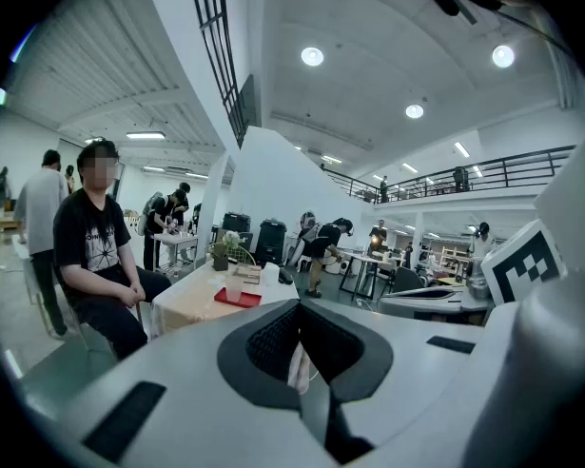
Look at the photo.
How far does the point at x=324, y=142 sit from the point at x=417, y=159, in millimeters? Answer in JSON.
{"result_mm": 3690}
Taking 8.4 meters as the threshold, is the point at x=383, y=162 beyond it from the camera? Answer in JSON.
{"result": false}
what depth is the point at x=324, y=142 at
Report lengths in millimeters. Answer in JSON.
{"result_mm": 5225}
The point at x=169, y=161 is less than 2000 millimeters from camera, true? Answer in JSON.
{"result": false}
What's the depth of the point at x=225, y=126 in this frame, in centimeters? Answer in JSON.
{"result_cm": 216.5}
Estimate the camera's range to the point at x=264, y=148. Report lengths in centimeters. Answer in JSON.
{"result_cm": 339.1}
